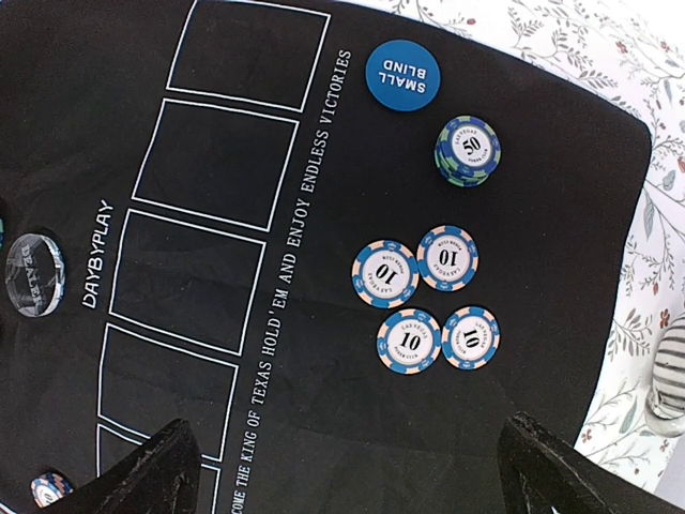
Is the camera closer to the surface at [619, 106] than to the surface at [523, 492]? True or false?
False
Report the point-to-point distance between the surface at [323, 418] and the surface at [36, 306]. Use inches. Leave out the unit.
8.6
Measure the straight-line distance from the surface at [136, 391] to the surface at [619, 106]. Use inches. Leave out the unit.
17.1
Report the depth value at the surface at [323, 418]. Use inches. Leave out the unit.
8.2
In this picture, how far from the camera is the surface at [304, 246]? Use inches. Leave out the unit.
8.4
